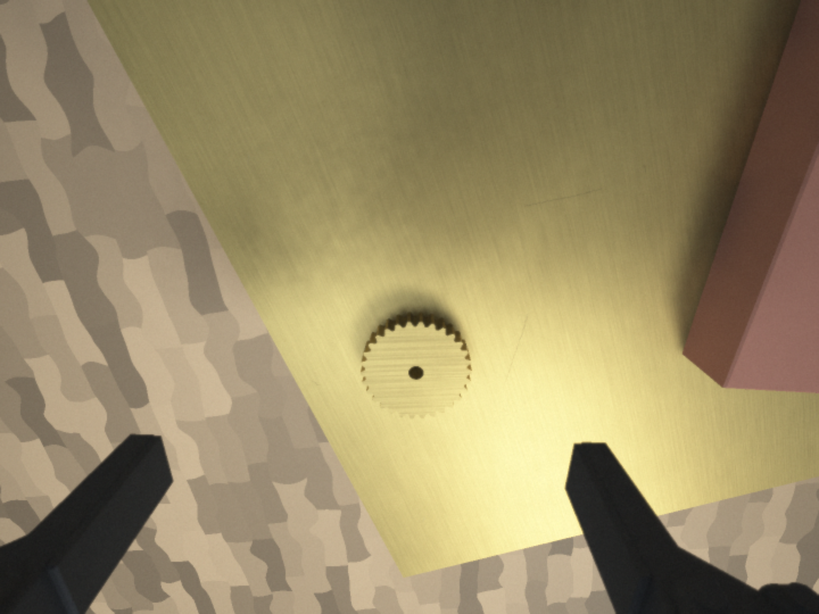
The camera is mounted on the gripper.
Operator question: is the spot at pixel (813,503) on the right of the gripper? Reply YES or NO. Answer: YES
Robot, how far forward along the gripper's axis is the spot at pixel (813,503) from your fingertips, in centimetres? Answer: Approximately 8.6 centimetres
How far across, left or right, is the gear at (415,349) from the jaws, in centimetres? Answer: 1.2 centimetres to the right
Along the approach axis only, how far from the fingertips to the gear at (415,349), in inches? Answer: Approximately 2.9 inches
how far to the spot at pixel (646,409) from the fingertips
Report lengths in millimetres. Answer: Approximately 154 millimetres
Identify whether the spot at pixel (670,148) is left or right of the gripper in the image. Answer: Right
